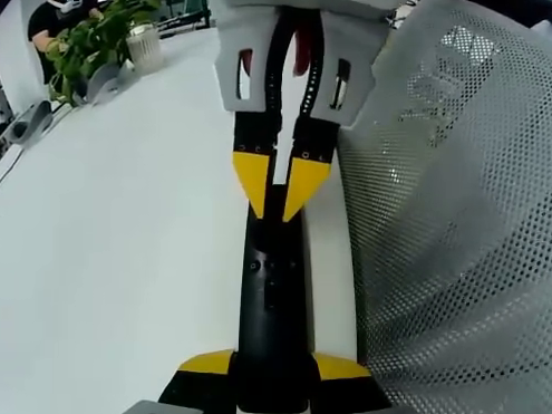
[INFO] camera-to-spot at (332,242) distance: 164 millimetres
[INFO] range to the spot at (126,128): 287 millimetres
[INFO] the spot at (115,213) farther than the spot at (257,167) by: 54 millimetres
[INFO] measured distance the spot at (94,247) to the spot at (377,175): 253 millimetres
